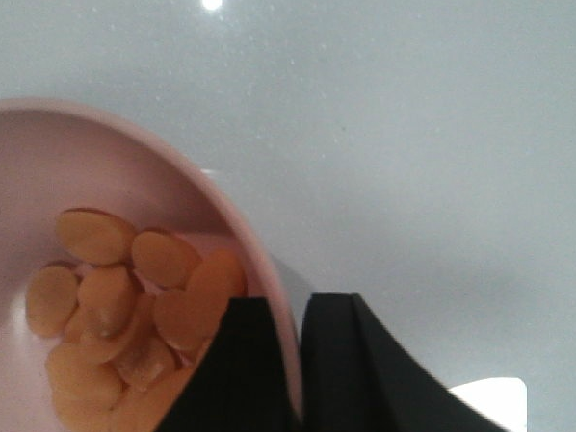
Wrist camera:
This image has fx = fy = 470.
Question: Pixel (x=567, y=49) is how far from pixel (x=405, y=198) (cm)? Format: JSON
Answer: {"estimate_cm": 7.1}

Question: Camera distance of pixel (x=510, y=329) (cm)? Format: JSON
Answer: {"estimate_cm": 15.3}

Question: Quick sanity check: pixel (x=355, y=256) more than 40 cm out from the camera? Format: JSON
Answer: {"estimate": false}

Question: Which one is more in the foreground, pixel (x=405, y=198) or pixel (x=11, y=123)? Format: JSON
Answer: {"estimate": "pixel (x=11, y=123)"}

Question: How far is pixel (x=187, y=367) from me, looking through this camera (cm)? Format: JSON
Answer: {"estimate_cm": 15.2}

